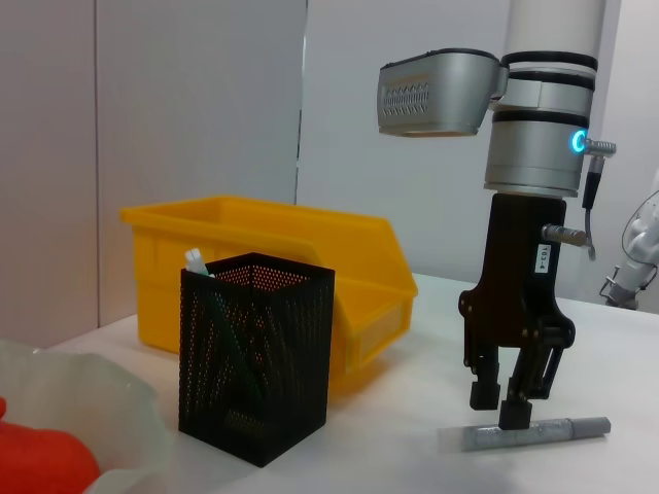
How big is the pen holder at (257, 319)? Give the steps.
Real size ≈ 13.8 cm
Edges: (248, 461), (259, 254)
Size in pixels = √((259 − 248)² + (461 − 254)²) = 207 px
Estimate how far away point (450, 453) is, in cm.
40.8
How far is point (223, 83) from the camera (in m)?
0.70
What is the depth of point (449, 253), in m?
0.85
